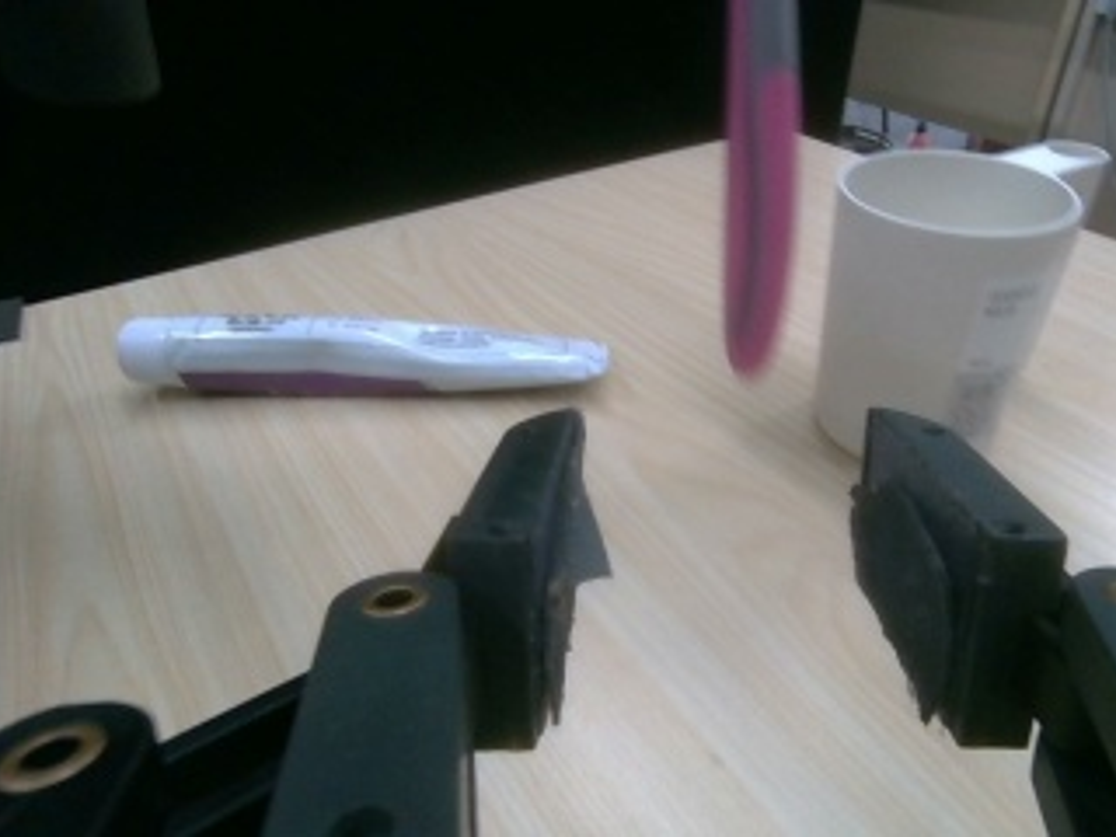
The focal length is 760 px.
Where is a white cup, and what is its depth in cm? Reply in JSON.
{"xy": [943, 294], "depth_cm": 22.8}
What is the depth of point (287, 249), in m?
0.420
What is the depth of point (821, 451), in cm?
28.5
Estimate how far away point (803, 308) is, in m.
0.371
